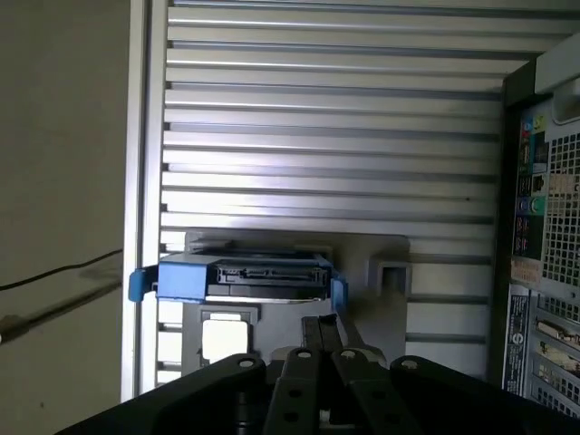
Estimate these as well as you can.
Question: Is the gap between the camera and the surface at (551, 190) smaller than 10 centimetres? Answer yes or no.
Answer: No

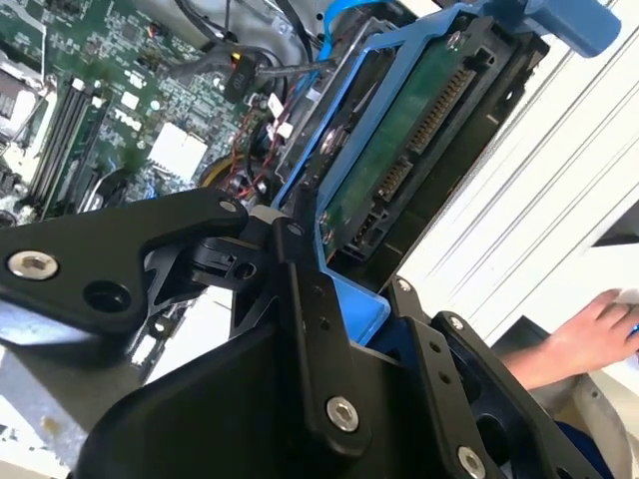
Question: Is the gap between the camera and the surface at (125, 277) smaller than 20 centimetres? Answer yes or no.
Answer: Yes

